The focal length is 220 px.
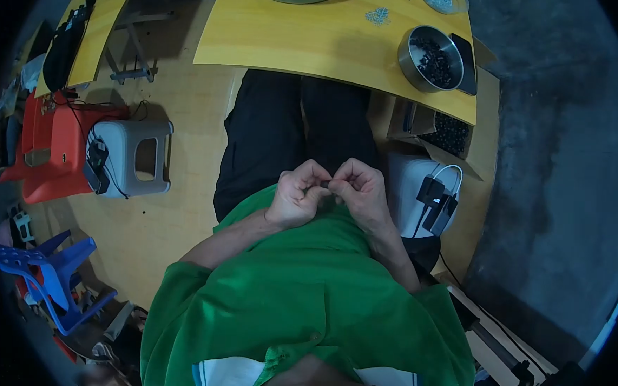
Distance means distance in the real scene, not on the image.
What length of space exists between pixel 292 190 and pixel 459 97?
405 millimetres

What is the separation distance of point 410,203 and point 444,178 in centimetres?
14.9

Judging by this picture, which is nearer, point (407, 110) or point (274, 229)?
point (274, 229)

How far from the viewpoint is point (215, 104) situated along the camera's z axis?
77.4cm

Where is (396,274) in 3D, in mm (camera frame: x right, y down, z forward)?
(135, 131, 305)

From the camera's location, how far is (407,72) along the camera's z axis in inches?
12.83

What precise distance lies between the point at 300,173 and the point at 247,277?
0.144 m

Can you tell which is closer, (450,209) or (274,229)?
(274,229)

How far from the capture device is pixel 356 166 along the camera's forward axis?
0.283 m

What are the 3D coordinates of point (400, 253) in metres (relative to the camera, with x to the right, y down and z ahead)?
(0.140, 0.096, 0.305)

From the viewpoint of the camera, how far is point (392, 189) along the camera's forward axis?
2.057ft

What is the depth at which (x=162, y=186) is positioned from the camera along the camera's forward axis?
739 millimetres

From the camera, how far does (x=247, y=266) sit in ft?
0.765

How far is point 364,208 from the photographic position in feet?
0.874

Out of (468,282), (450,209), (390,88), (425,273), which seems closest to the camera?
(390,88)

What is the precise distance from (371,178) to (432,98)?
238 millimetres

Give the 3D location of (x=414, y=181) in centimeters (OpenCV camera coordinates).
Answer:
(31.0, -3.1, 58.5)

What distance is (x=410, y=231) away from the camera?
615 millimetres

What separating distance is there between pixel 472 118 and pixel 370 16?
0.311 m

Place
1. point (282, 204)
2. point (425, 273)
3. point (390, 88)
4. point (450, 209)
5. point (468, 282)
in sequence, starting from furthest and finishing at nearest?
1. point (468, 282)
2. point (425, 273)
3. point (450, 209)
4. point (390, 88)
5. point (282, 204)

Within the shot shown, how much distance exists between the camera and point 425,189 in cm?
56.7

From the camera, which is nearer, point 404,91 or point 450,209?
point 404,91

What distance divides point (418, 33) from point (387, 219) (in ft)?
1.229
